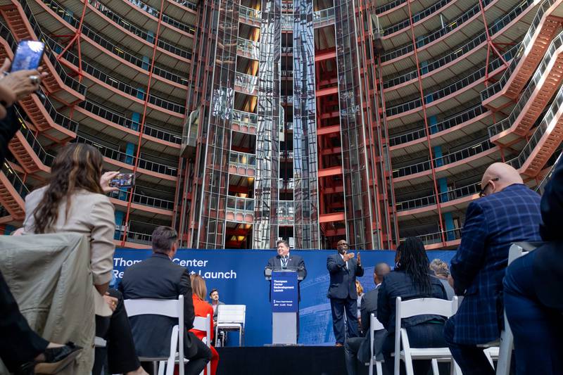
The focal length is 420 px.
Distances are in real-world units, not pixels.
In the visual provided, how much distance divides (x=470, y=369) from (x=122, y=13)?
113ft

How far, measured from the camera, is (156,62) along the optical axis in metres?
32.6

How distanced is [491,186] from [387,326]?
1.47 metres

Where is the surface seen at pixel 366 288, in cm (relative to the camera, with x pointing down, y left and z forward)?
(269, -225, 1124)

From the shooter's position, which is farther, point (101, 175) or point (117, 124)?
point (117, 124)

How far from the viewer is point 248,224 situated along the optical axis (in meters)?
24.4

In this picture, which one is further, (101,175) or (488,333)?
(101,175)

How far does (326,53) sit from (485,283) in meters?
29.6

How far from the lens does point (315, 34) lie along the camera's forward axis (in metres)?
30.7

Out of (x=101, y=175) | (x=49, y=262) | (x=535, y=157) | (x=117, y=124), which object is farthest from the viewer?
(x=117, y=124)

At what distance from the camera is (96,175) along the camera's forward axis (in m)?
2.47

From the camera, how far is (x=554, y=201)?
1.46 m

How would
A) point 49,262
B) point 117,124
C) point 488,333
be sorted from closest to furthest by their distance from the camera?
1. point 49,262
2. point 488,333
3. point 117,124

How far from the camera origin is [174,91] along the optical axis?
3209cm

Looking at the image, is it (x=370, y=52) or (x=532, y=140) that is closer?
(x=532, y=140)

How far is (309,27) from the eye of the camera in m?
27.6

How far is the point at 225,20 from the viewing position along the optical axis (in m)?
27.8

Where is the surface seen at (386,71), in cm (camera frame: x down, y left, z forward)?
(-898, -814, 3278)

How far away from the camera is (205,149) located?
2483cm

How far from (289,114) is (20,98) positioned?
25437 millimetres

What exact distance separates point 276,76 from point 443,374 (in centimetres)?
2456

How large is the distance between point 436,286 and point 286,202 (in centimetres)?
2052

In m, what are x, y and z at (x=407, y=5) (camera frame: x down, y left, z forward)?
(-13.91, -9.58, 32.34)
